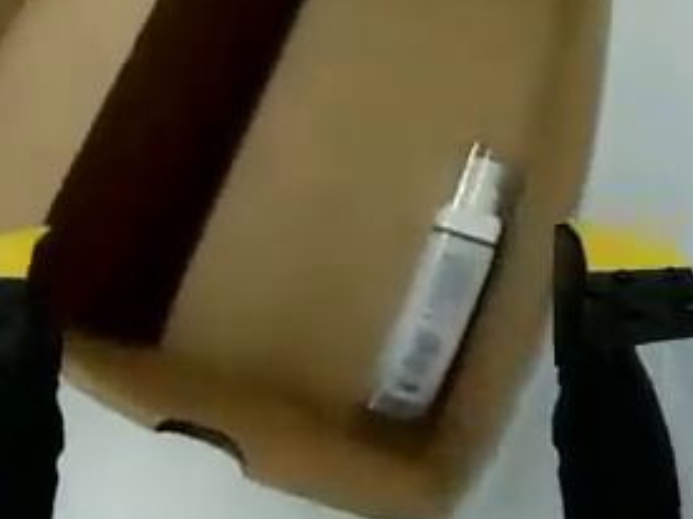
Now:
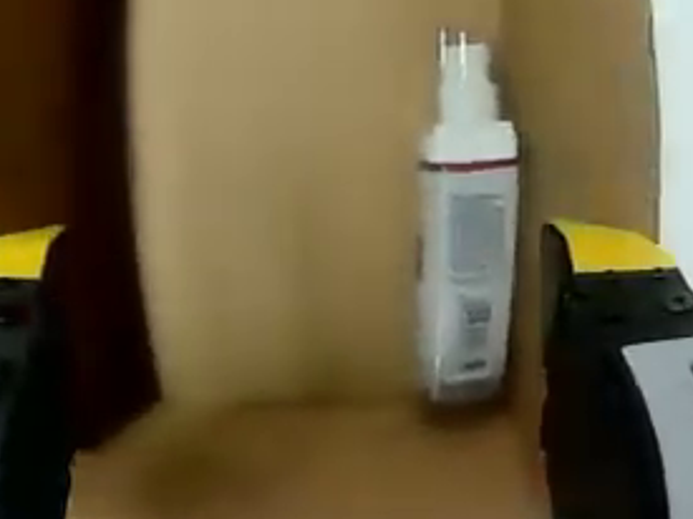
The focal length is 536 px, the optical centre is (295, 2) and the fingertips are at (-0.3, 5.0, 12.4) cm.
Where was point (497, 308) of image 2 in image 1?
[445, 346]
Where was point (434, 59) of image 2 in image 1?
[464, 161]
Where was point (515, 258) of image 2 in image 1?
[471, 323]
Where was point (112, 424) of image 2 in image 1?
[115, 339]
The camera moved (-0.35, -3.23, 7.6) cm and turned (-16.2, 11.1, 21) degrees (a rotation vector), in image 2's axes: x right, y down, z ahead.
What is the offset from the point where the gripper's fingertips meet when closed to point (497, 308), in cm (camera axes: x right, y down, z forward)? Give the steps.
In image 1: (445, 346)
Lens distortion: significant, but it mostly cancels in the depth
Corrected for the turn = (445, 346) rotated by (16.2, -11.1, -21) degrees = (399, 108)
Disparity in y = 108 - 308 = -200 px
Pixels from centre = 108 - 2 = 106 px
Depth = (focal length * move down - pixels from centre * move ahead) / disparity = (536 * (-3.23) - 106 * 7.6) / (-200) = (-1731.28 - 805.6) / (-200) = -2536.88 / (-200) = 12.7 cm
Right of the camera ~ 5.8 cm
Down from the camera ~ 8.8 cm
From the fingertips = (right, down, depth) - fingertips = (5.8, 8.8, 12.7) - (-0.3, 5.0, 12.4) = (6.1, 3.8, 0.3) cm
Between the fingers? no
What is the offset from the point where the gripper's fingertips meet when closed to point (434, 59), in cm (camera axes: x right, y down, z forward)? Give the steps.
In image 1: (464, 161)
Lens distortion: too large to triangulate
Depth by eye ~ 17.2 cm
Right of the camera ~ 4.6 cm
Down from the camera ~ 1.9 cm
From the fingertips = (right, down, depth) - fingertips = (4.6, 1.9, 17.2) - (-0.3, 5.0, 12.4) = (4.9, -3.1, 4.8) cm
Between the fingers? no
